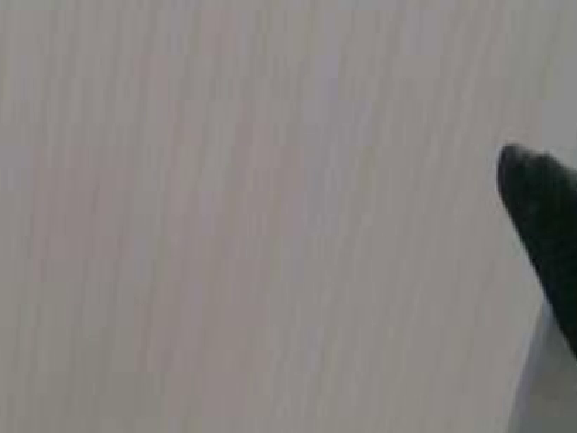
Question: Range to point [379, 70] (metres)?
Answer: roughly 0.607 metres

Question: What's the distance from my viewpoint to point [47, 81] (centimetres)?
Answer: roughly 59.5 centimetres

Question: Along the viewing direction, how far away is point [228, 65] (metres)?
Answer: roughly 0.600 metres

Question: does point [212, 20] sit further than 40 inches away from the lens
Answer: no

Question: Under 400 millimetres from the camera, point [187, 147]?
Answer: no

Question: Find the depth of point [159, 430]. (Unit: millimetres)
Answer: roughly 707 millimetres

